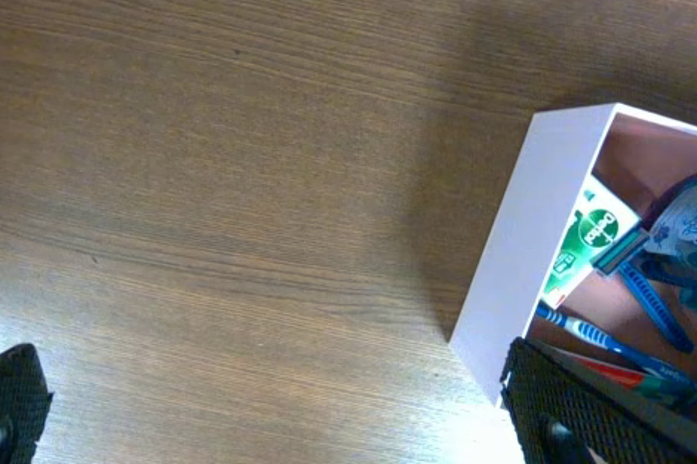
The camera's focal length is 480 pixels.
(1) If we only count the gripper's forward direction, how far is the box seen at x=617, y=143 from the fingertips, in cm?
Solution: About 26.4 cm.
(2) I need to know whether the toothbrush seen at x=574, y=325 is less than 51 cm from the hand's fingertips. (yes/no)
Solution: Yes.
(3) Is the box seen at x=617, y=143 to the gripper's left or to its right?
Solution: Right.
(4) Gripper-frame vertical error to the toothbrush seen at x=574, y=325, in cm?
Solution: Down by 17.1 cm.
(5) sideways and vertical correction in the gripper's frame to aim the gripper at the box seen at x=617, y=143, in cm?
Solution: Right by 24.6 cm and down by 4.6 cm.
